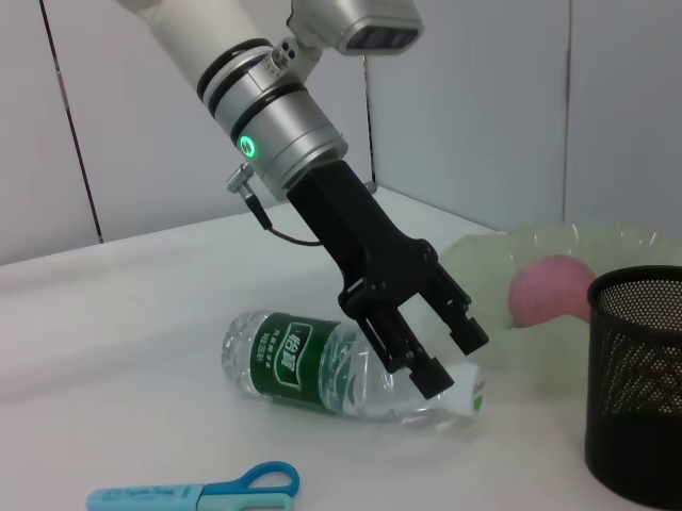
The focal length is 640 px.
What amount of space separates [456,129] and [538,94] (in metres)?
0.149

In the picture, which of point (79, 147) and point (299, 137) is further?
point (79, 147)

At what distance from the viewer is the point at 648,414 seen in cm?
32.1

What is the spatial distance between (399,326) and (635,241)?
1.021 feet

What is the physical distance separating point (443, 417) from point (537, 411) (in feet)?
0.200

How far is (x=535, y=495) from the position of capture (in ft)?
1.162

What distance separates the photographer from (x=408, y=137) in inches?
34.57

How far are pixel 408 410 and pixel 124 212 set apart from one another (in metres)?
0.588

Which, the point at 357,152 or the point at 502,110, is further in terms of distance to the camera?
the point at 357,152

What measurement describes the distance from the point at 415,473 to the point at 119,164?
0.630 metres

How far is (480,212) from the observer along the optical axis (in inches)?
30.51

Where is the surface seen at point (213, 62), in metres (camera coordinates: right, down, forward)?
(-0.074, -0.108, 0.359)

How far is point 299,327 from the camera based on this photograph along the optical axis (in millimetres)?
435

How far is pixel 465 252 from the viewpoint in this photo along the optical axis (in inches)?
22.27

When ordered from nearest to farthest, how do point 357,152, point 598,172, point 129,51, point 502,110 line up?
point 598,172 < point 502,110 < point 129,51 < point 357,152

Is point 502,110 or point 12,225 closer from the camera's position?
point 502,110

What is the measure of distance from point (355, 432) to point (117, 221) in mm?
574

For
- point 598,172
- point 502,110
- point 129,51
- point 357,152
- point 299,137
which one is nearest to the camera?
point 299,137

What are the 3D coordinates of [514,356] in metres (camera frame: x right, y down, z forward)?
(0.118, 0.071, 0.462)

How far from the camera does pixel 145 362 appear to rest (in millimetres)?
535

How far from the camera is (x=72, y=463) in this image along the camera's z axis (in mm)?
418

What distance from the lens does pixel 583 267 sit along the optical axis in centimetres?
49.7

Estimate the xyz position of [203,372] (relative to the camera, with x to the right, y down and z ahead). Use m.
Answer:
(-0.115, 0.091, 0.512)
